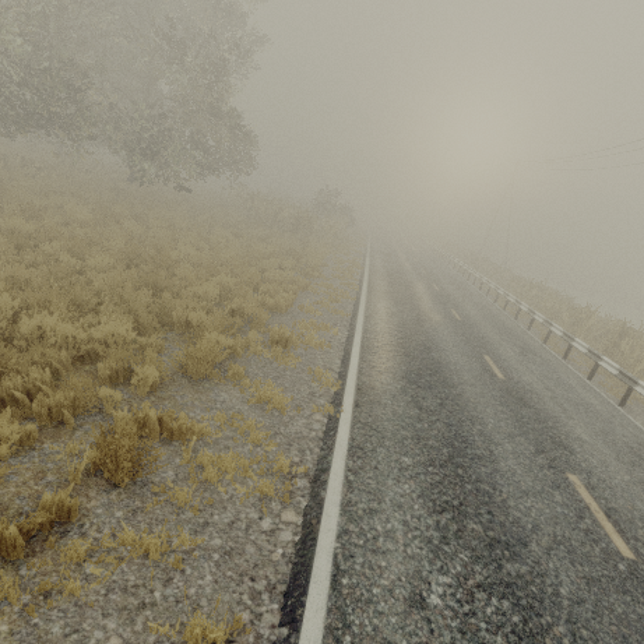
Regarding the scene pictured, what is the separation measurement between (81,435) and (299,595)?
3.05m

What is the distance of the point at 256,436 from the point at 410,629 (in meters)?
2.94

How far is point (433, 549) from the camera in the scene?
441 centimetres

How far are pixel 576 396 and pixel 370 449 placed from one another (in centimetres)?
788

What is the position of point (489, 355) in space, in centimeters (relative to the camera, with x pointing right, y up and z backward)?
(475, -99, -1253)

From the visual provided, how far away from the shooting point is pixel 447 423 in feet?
24.3

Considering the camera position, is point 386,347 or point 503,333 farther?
point 503,333

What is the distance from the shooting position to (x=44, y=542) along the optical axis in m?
3.57

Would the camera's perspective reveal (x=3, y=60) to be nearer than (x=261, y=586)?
No

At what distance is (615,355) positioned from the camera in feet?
53.0

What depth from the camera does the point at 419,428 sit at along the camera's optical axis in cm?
700

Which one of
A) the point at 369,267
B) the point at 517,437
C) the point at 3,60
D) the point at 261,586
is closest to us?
the point at 261,586

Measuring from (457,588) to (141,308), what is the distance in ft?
23.2

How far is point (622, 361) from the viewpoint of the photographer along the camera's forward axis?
1576cm

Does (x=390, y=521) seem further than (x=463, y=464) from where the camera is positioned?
No

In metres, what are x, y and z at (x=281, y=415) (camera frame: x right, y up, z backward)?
(-0.60, -1.42, -6.63)

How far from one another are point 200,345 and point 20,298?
3.21 m

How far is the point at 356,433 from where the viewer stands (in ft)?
20.9

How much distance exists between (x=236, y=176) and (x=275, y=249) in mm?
12449

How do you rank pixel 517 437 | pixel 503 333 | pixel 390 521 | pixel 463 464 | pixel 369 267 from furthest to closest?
pixel 369 267
pixel 503 333
pixel 517 437
pixel 463 464
pixel 390 521

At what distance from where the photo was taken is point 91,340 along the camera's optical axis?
22.8 feet

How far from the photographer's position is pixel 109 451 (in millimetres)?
4170
